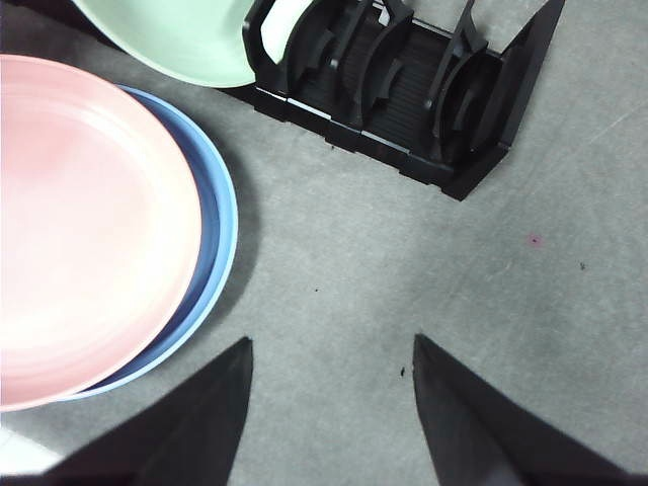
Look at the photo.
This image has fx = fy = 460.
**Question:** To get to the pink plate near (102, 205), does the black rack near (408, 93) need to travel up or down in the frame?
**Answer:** Down

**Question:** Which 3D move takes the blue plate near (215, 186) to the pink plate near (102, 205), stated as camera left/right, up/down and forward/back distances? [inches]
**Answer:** Left by 3.0 inches, down by 0.4 inches, forward by 0.3 inches

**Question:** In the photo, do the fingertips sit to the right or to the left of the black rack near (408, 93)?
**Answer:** Left

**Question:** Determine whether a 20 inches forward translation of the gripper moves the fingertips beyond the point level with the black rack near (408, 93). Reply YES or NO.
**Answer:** YES

